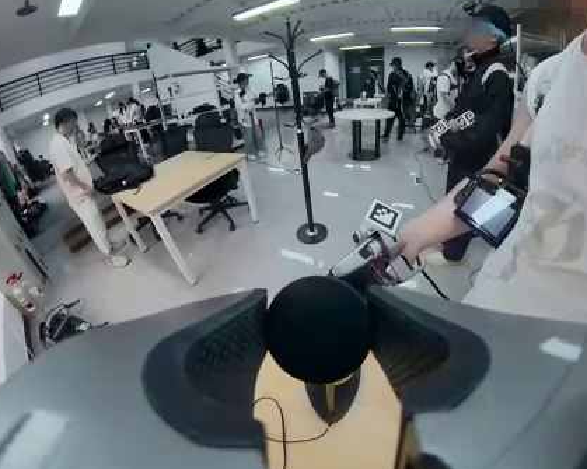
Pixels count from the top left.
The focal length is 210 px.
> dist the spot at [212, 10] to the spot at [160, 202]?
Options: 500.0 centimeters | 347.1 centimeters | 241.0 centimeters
347.1 centimeters
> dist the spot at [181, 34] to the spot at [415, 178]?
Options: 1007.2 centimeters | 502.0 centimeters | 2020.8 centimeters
502.0 centimeters
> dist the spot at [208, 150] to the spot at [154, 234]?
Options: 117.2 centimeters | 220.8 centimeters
117.2 centimeters
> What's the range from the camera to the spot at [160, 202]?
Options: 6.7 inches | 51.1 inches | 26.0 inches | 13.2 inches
51.1 inches
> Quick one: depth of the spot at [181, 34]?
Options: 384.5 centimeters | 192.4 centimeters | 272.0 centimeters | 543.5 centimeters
272.0 centimeters
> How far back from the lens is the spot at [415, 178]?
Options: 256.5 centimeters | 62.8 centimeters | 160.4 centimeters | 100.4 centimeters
256.5 centimeters
